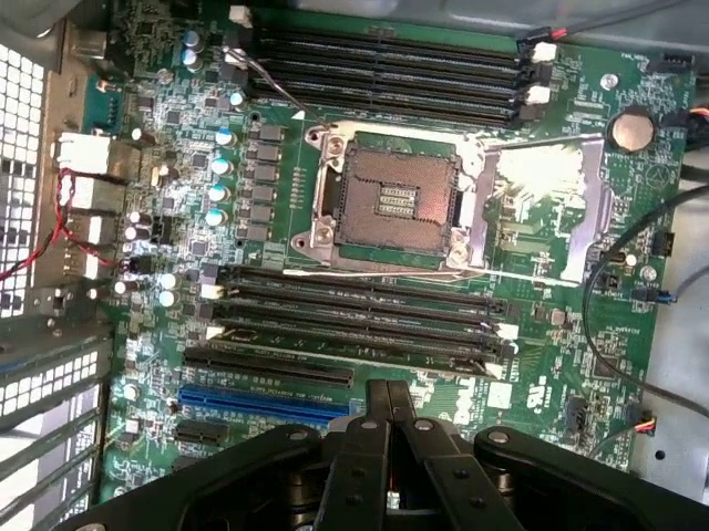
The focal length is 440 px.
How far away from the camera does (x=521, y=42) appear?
0.214 m

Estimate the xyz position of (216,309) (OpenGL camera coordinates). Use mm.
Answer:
(-68, -19, -217)

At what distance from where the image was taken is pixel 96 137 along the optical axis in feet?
0.660

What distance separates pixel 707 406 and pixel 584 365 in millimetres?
68

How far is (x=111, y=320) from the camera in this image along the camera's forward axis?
0.775 feet

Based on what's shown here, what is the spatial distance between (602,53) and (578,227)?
0.365 ft

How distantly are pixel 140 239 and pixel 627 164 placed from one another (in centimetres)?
25.6

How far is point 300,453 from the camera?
98 mm

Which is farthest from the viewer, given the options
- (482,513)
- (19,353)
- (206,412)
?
(206,412)

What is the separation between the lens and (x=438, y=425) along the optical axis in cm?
11.3

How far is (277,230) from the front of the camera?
0.230m

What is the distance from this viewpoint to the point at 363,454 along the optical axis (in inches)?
3.71

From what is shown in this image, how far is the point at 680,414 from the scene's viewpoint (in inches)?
8.99

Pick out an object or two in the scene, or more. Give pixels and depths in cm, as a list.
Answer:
- motherboard [620, 134]: 21.7 cm

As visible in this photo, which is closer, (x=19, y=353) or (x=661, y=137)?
(x=19, y=353)

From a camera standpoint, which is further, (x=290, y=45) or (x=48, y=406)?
(x=290, y=45)

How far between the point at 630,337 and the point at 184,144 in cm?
25.5

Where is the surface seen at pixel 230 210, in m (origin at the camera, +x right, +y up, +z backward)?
(-0.065, 0.032, -0.230)
